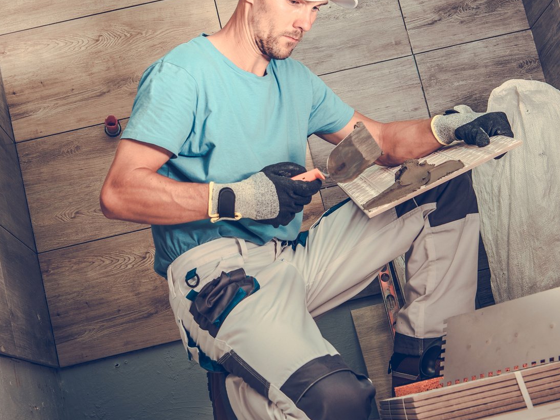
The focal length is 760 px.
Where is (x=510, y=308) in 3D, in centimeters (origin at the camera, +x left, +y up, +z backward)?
(-54, -23, -173)

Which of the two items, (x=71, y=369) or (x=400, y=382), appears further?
(x=71, y=369)

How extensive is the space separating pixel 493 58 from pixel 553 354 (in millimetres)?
1643

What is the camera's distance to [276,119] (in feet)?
7.16

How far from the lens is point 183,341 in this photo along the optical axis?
6.61 feet

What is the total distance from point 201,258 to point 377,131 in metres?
0.75

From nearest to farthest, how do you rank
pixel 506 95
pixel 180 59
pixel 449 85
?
pixel 180 59, pixel 506 95, pixel 449 85

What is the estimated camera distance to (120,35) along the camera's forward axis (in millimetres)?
3034

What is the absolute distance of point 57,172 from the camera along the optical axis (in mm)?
2953

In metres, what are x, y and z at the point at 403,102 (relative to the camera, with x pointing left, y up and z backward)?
(-0.48, 0.42, -2.92)

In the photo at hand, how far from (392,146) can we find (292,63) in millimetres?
389

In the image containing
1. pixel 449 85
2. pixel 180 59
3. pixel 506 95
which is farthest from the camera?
pixel 449 85

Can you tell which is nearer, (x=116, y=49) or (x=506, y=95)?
(x=506, y=95)

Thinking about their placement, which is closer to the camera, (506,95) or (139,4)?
(506,95)

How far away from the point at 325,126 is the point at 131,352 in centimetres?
112

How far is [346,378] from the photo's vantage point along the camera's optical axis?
1712 mm

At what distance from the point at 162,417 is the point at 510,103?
1.65 metres

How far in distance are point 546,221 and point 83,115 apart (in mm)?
1753

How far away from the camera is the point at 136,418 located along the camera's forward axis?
2790 mm

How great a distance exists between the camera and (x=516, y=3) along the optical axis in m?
2.99

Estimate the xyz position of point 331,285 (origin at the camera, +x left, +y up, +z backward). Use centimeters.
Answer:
(-15, -21, -213)

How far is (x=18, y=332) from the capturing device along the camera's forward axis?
2.35 m

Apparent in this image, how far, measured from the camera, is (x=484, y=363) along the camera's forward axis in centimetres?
172
